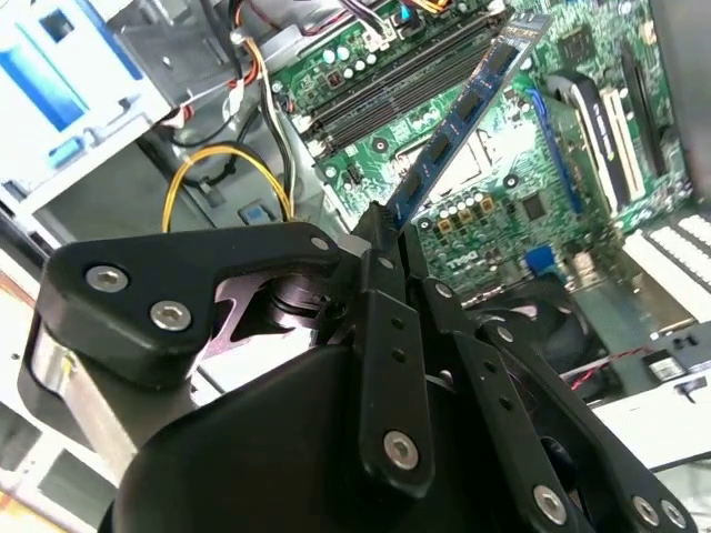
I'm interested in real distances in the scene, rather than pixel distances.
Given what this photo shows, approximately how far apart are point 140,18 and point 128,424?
190 millimetres

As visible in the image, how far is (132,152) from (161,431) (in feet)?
1.001

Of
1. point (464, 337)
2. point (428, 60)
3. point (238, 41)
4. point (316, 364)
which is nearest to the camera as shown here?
point (316, 364)

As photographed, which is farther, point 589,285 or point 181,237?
point 589,285

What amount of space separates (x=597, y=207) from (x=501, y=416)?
0.259m

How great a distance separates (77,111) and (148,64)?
0.034 metres

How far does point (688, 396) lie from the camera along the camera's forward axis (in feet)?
0.779

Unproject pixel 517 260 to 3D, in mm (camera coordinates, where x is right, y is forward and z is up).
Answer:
(140, 377, 3)

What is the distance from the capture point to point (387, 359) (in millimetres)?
81

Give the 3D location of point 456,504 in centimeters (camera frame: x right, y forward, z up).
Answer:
(1.6, 6.8, -3.7)

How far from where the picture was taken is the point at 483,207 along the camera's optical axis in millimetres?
346

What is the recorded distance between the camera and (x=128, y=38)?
6.78 inches

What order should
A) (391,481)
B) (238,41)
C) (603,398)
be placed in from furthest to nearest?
1. (238,41)
2. (603,398)
3. (391,481)

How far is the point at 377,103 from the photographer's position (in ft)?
1.019

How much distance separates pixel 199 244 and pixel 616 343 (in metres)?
0.273

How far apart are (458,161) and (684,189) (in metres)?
0.182

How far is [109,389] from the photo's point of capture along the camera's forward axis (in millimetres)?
68

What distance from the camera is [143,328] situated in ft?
0.221

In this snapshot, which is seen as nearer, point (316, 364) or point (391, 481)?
point (391, 481)

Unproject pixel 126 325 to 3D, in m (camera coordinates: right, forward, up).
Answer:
(-0.035, 0.066, -0.009)

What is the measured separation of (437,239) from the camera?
0.369 meters

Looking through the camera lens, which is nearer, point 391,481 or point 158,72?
point 391,481

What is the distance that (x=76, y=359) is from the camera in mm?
69
